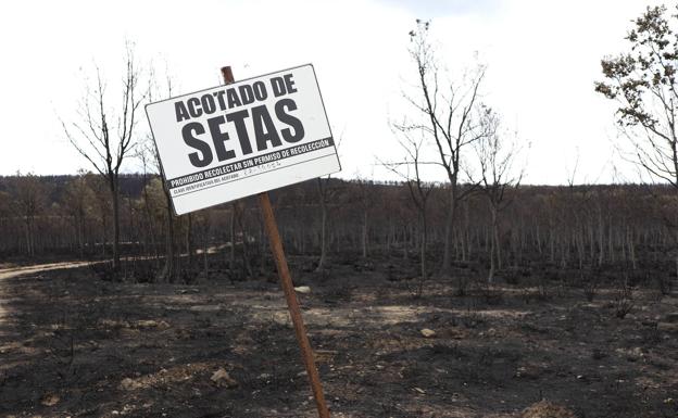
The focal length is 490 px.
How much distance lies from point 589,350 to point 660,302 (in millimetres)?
5314

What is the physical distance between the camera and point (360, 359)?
715 centimetres

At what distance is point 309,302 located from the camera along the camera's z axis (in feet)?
43.0

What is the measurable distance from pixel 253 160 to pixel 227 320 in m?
8.25

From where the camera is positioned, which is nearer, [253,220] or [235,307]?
[235,307]

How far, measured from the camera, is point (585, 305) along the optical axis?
11.4 meters

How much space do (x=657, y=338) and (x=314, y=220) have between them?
47.5 m

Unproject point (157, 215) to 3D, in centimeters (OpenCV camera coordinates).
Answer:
(-1237, 44, 3312)

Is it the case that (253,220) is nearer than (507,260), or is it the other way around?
(507,260)

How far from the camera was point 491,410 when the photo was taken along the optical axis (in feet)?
17.7

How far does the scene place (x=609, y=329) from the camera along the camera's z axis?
9.05 m

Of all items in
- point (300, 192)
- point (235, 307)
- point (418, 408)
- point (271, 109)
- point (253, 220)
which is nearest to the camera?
point (271, 109)

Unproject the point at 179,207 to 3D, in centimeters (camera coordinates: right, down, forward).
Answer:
(-87, -1, 267)

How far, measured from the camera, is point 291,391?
5883 mm

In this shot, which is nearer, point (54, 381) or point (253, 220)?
point (54, 381)

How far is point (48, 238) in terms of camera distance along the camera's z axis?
6506 cm

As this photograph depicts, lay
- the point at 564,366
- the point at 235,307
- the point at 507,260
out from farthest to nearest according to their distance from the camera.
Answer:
the point at 507,260 → the point at 235,307 → the point at 564,366

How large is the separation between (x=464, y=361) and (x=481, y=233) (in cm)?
5377

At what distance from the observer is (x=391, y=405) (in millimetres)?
5434

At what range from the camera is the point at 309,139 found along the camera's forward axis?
9.04ft

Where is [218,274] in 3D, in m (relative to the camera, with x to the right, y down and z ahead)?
(-5.99, 3.25, 24.33)

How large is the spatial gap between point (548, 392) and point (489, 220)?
4287 centimetres

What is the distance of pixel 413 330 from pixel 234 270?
55.9 feet
